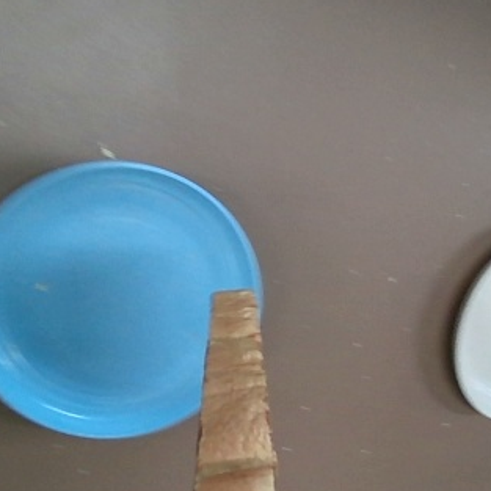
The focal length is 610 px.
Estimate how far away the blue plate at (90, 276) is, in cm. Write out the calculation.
Physical size ≈ 19.5 cm
Edge pixels: (31, 418), (173, 172)
Size in pixels = √((173 - 31)² + (418 - 172)²) = 284 px
Distance = focal length × physical size / size in pixels = 610 × 19.5 / 284 = 41.9 cm
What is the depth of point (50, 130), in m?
0.385
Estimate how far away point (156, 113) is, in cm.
40.5
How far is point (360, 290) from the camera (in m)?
0.513
